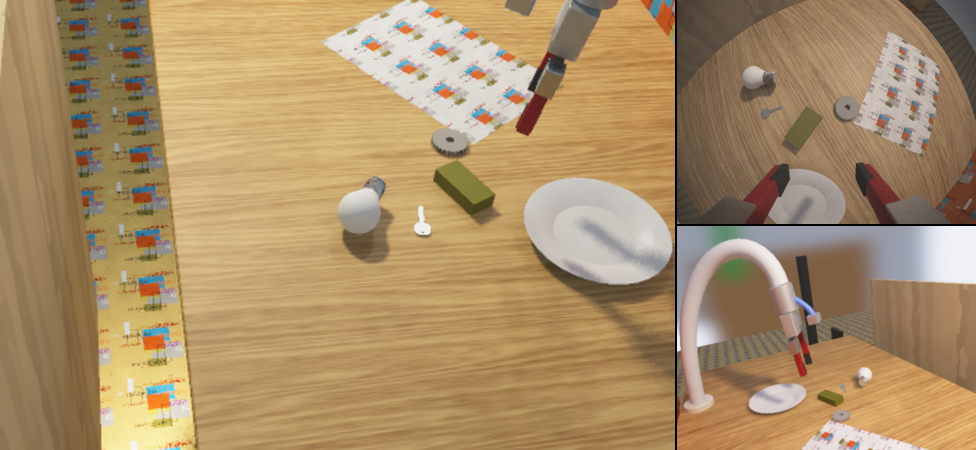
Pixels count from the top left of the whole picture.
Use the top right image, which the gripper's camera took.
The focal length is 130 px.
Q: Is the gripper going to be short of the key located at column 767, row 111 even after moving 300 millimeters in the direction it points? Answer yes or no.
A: no
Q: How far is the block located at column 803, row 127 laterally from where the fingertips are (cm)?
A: left by 4 centimeters
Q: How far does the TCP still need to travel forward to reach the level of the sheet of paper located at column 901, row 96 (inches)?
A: 6 inches
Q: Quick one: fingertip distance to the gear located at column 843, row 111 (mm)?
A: 148 millimeters
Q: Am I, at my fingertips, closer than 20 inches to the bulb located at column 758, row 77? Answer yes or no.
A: yes
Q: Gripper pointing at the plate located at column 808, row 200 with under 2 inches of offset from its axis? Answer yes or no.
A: no
